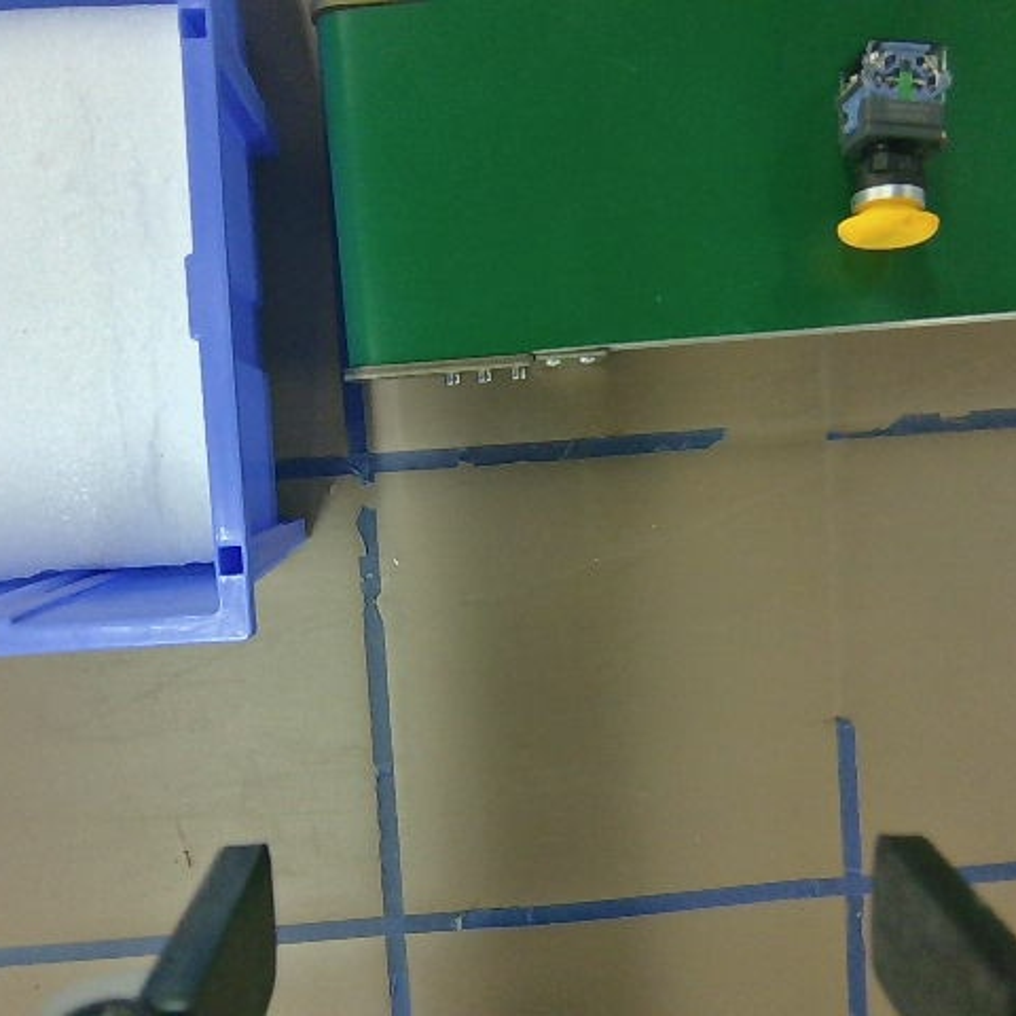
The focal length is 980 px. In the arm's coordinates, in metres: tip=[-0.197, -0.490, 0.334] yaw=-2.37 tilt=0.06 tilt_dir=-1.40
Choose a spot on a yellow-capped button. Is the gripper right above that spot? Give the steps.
Yellow-capped button: at (890, 223)
Going straight down, the gripper lands at: (489, 590)
Error right in the image ≈ 0.162 m
Error up in the image ≈ 0.162 m
Image right, in the arm's axes = (cos(yaw), sin(yaw)) = (cos(-2.37), sin(-2.37)) = (-0.717, -0.697)
Image up, in the arm's axes = (-sin(yaw), cos(yaw)) = (0.697, -0.717)
Move = error right * image right + error up * image up = 0.162 * (-0.717, -0.697) + 0.162 * (0.697, -0.717) = (-0.003, -0.229) m
Target = tip + move = (-0.197, -0.490) + (-0.003, -0.229) = (-0.200, -0.719) m
Length of the move = sqrt((-0.003)^2 + (-0.229)^2) = 0.229 m
Lined up (within 0.02 m)? 0.229 >= 0.02, so no
